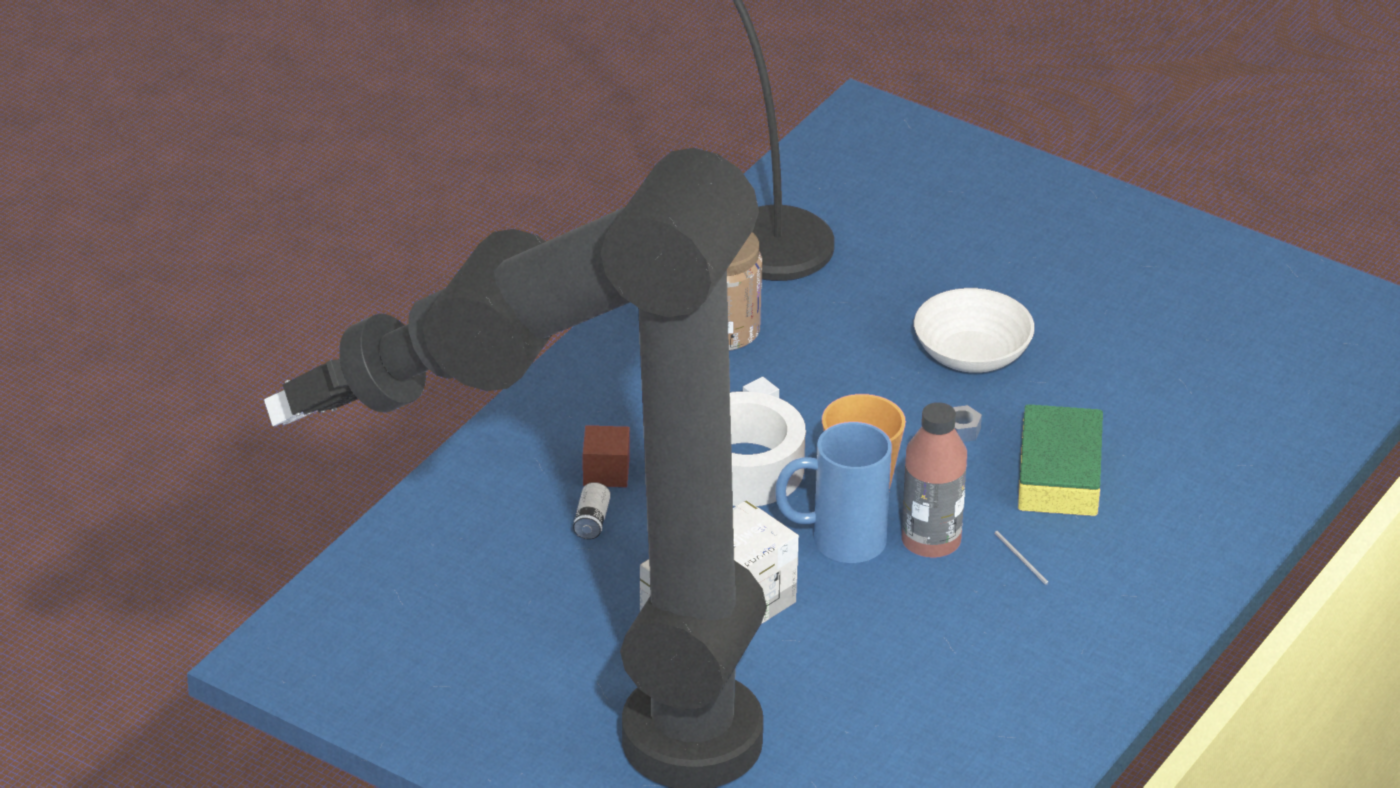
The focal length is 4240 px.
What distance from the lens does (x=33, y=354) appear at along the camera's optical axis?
536.4 cm

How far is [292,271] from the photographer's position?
216.76 inches

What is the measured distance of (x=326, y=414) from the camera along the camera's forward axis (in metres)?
5.278

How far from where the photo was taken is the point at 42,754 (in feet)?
15.743

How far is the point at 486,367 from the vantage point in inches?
135.24

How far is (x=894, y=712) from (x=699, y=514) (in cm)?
34.2

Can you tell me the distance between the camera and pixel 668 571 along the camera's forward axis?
137.23 inches

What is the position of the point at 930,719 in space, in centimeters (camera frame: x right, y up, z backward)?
(20.0, -28.2, -367.4)

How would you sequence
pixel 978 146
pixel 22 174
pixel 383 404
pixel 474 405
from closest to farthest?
pixel 383 404
pixel 978 146
pixel 474 405
pixel 22 174

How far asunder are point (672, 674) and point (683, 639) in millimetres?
44

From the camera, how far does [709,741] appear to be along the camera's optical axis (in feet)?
11.805

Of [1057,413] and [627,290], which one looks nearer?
[627,290]

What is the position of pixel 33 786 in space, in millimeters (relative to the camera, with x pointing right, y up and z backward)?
(-748, -441, -4758)

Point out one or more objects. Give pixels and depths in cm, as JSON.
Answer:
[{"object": "nut", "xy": [967, 423], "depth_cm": 398.6}, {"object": "bottle", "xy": [934, 485], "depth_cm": 378.7}]

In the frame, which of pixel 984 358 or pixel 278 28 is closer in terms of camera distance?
pixel 984 358

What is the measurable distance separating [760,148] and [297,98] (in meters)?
0.642

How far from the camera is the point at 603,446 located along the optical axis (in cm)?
389.3

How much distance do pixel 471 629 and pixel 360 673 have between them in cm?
11.1
